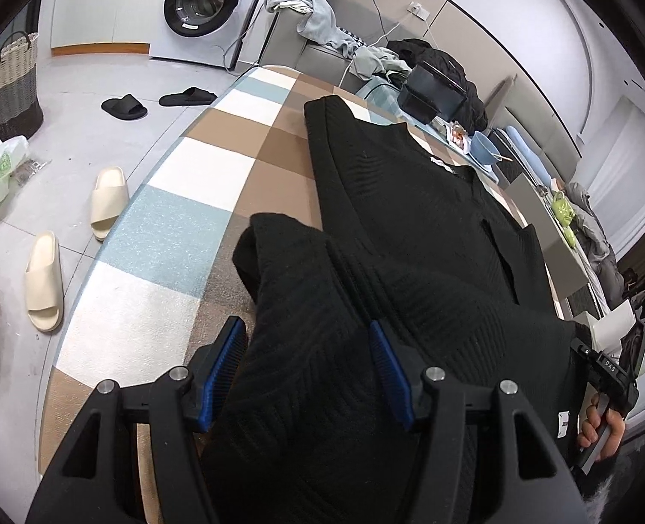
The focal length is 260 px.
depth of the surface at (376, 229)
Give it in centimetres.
About 23.6 centimetres from the camera.
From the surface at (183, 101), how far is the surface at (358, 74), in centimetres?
115.8 centimetres
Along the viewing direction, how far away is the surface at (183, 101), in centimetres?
That's 109.8 centimetres.
